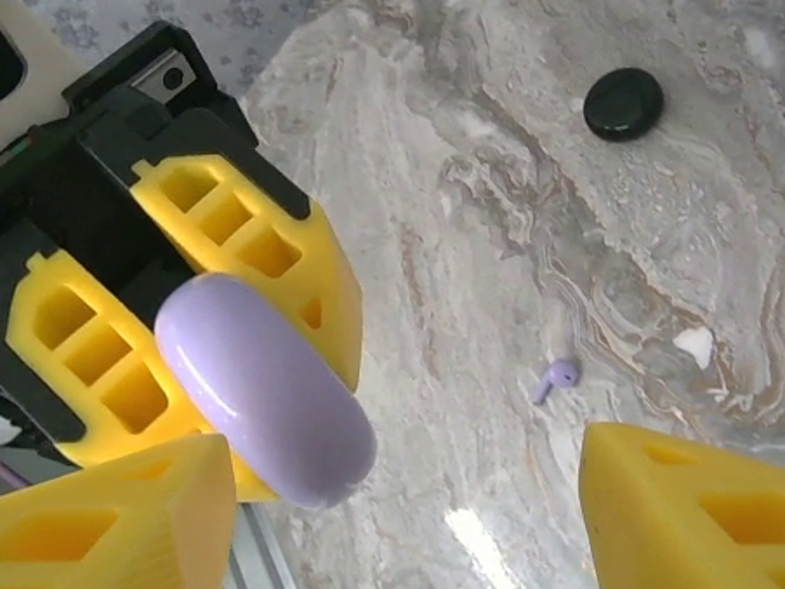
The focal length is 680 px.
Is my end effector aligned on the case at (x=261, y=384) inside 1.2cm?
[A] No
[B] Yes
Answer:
A
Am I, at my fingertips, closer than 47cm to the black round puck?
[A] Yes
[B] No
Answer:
A
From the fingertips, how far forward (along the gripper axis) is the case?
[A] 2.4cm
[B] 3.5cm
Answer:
A
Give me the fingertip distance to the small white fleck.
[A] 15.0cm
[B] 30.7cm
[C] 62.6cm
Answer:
B
